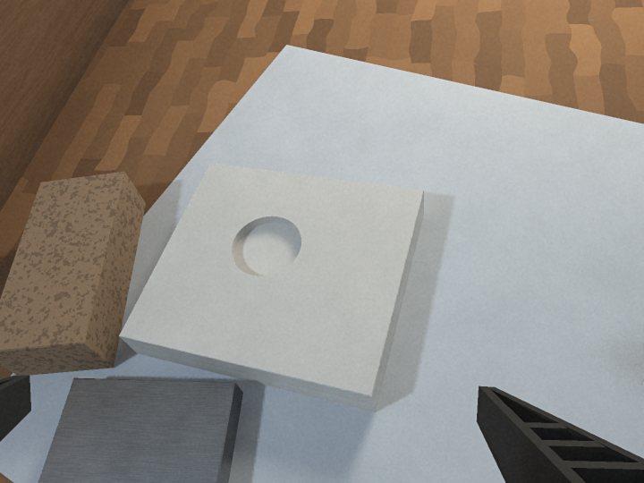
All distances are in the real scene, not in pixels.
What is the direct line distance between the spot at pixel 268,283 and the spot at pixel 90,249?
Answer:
14 cm.
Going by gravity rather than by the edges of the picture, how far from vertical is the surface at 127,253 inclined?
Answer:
0°.
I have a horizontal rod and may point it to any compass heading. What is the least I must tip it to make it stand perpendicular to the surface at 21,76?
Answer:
0°.
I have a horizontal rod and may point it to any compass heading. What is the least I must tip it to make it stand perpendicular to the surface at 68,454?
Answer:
90°.
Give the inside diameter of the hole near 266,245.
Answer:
5 cm.
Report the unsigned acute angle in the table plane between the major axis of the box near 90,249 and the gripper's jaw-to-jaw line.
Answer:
87°.
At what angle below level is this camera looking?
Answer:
54°.
